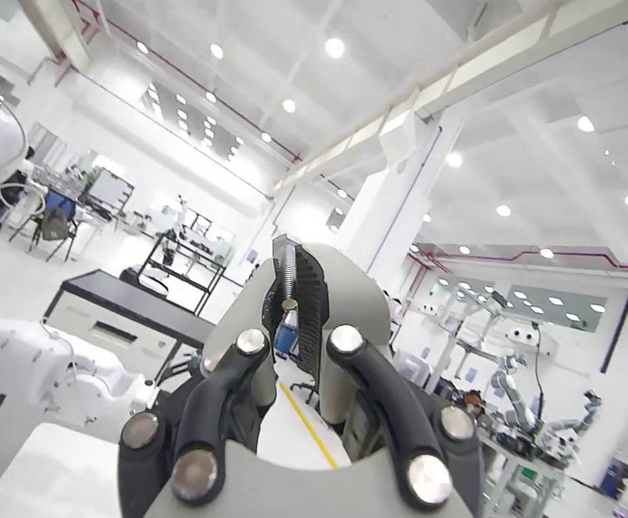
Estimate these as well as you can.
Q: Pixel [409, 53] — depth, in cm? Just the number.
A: 424.3
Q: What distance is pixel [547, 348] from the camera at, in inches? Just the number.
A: 216.7
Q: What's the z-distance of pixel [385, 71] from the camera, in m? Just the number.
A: 4.652
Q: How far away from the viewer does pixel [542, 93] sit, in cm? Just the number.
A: 342.0
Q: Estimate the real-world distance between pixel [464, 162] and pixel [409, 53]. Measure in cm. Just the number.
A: 187.5
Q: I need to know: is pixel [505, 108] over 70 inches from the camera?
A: Yep.
